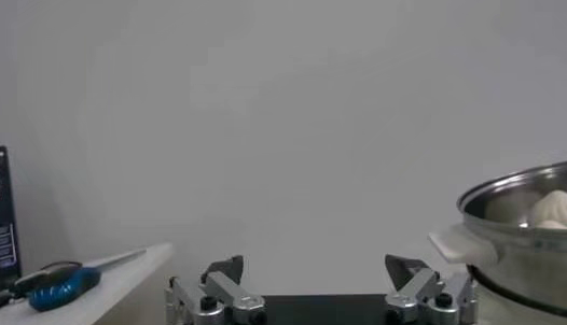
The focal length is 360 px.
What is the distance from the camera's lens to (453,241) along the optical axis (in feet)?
1.157

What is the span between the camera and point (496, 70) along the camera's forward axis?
630 mm

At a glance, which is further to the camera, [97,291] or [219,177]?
[219,177]

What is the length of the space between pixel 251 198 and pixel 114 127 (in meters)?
0.308

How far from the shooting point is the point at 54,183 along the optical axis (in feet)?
2.417

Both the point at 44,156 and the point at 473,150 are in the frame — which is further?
the point at 44,156

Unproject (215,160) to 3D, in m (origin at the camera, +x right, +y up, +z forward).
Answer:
(-0.133, 0.002, 0.699)

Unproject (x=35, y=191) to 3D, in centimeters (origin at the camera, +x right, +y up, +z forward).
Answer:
(-51.2, -5.9, 74.2)

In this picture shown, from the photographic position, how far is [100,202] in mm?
728

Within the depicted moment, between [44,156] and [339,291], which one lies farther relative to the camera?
[44,156]

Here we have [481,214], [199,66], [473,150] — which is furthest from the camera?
[199,66]

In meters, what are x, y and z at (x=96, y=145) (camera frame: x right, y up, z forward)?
(-0.375, 0.033, 0.724)

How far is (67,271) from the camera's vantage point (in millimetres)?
457

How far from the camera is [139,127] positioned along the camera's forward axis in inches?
28.04

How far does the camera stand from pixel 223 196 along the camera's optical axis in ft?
2.299

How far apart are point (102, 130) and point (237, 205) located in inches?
12.15

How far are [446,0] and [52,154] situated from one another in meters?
0.819

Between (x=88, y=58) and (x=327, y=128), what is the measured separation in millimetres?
489

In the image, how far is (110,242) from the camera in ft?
2.392

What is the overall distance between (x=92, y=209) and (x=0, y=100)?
0.289m

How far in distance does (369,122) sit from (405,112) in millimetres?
69

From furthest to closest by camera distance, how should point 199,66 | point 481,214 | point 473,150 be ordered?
point 199,66
point 473,150
point 481,214

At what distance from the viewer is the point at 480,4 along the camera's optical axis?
62.9 cm
